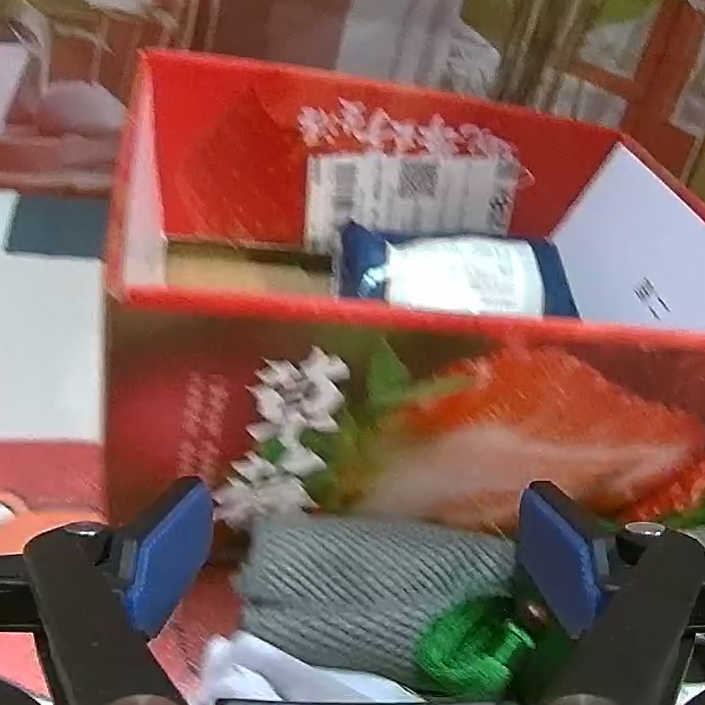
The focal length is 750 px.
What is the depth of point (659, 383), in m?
0.263
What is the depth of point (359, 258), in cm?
39.4
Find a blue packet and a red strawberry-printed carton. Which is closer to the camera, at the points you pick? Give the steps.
Blue packet: pixel (445, 274), depth ≈ 39.3 cm
Red strawberry-printed carton: pixel (651, 406), depth ≈ 27.0 cm
Comparison: 27.0 < 39.3
Closer: red strawberry-printed carton
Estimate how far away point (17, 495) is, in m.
0.278
